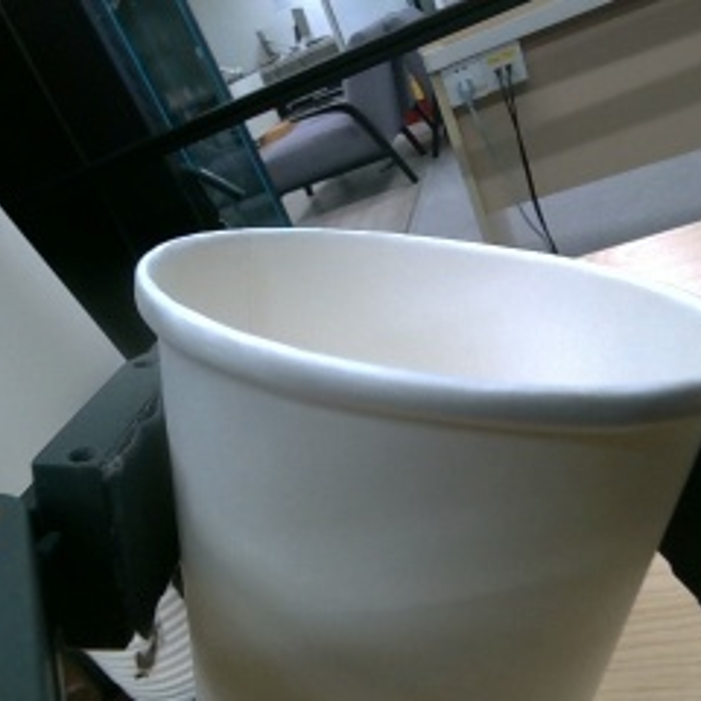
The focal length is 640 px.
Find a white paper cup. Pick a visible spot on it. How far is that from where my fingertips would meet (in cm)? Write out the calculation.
Where the fingertips would meet: at (407, 387), depth ≈ 11.2 cm
White paper cup: at (442, 398), depth ≈ 5.1 cm
Forward = object depth − fingertip depth = 5.1 − 11.2 = -6.1 cm
Right of the fingertips ≈ -0.2 cm
Down from the fingertips ≈ -0.3 cm
Straight-line distance = √(forward² + right² + down²) = √((-6.1)² + (-0.2)² + (-0.3)²) = 6.1 cm
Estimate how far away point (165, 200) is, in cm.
144.0
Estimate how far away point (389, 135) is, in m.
3.363
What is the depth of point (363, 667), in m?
0.065
